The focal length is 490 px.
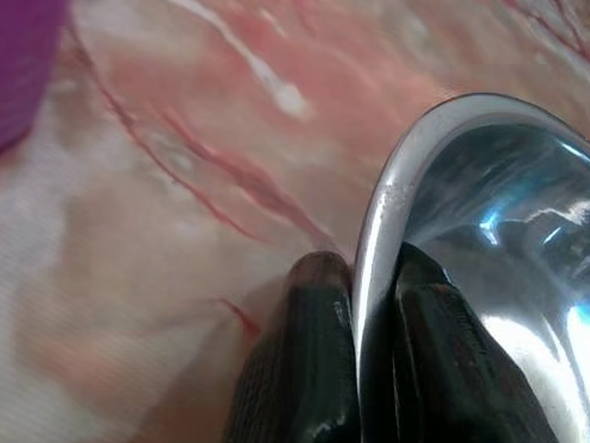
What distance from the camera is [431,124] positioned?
113 mm

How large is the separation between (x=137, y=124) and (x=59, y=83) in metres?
0.023

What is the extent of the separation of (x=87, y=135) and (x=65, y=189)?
0.019 meters

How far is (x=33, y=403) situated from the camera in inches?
3.88

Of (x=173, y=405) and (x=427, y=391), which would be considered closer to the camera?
(x=427, y=391)

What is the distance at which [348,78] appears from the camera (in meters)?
0.213

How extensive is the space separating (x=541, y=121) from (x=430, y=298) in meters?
0.091

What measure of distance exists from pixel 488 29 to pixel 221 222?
0.922 feet

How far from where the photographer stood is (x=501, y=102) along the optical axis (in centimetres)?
12.6

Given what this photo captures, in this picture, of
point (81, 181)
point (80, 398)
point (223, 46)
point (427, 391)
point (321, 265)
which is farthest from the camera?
point (223, 46)

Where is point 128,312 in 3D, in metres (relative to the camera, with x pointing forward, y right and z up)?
(0.117, -0.040, -0.022)

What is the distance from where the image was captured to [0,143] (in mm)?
119

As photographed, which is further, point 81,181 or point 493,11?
point 493,11

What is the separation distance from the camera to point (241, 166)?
0.522 ft

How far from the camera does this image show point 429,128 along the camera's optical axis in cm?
11.1

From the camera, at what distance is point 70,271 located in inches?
4.57

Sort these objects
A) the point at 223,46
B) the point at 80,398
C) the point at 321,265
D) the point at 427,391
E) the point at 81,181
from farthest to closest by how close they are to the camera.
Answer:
the point at 223,46 > the point at 81,181 > the point at 80,398 > the point at 321,265 > the point at 427,391

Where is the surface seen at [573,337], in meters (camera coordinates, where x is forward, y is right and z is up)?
(0.170, 0.103, -0.043)

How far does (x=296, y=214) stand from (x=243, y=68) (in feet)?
0.210

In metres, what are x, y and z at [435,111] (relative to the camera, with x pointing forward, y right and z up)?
(0.117, 0.035, 0.027)

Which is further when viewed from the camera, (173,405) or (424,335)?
(173,405)

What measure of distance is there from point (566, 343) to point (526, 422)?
13.6cm

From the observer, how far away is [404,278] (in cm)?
7.8
